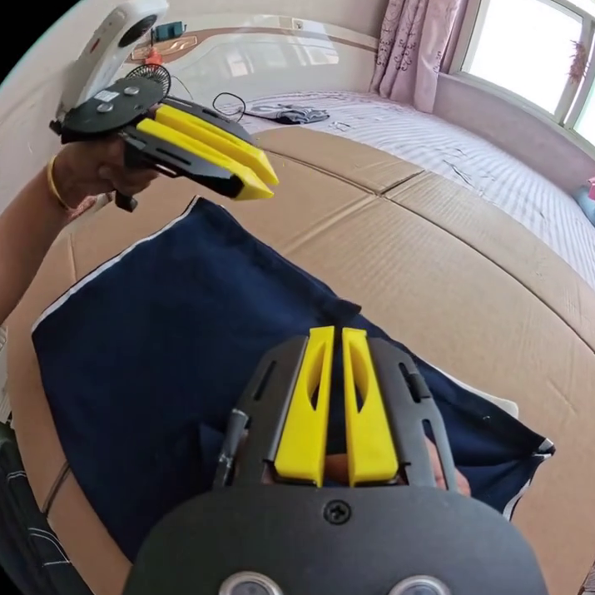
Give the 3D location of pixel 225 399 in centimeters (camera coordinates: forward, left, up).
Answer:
(23.5, 8.1, -10.7)

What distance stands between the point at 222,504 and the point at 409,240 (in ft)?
1.544

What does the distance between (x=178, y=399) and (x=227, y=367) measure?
7.1 cm

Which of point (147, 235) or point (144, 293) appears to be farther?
point (147, 235)

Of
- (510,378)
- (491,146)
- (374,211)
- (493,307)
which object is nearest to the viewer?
(510,378)

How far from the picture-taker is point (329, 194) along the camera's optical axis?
1.696ft

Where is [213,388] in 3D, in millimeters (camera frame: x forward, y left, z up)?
(244, 97, -98)

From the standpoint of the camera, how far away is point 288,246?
406 millimetres

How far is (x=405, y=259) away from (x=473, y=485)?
0.356 m

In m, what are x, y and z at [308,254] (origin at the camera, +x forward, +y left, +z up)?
(0.393, -0.017, 0.073)

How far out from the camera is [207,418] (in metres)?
0.225

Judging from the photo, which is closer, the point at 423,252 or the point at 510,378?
the point at 510,378

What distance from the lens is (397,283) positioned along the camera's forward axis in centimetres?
34.9

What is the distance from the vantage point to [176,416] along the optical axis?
0.749 feet

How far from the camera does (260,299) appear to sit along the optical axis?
32.1 centimetres

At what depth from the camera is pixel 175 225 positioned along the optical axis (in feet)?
1.440

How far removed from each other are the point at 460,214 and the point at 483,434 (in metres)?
0.539

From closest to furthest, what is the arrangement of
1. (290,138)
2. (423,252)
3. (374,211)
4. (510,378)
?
1. (510,378)
2. (423,252)
3. (374,211)
4. (290,138)

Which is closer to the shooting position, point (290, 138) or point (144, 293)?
point (144, 293)

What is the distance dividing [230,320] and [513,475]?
0.396 m

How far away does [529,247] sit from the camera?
434 millimetres

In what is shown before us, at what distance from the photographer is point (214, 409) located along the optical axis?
23.0 cm

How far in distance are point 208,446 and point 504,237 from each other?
0.749m
